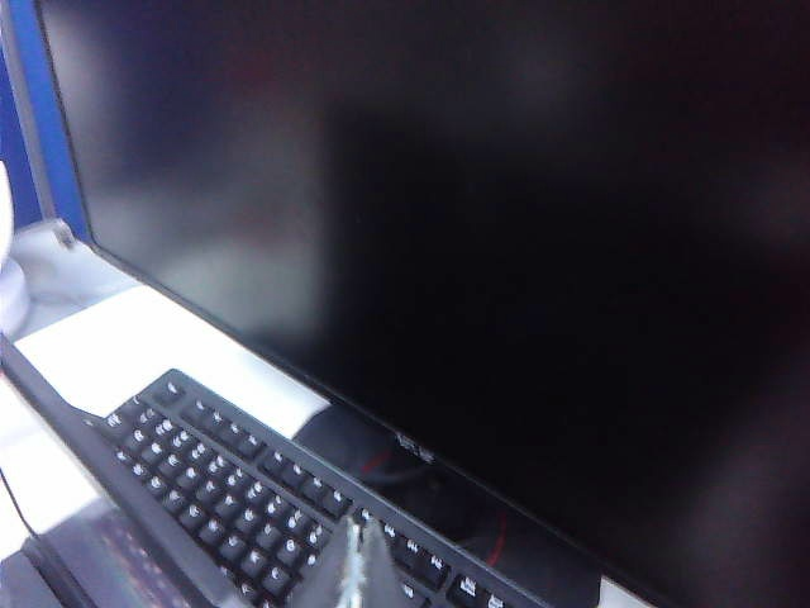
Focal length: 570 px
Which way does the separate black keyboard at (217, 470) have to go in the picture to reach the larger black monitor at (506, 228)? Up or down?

Up.

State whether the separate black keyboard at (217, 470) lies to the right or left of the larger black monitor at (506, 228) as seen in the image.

Left.

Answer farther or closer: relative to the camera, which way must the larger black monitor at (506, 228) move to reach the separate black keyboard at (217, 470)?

Farther.

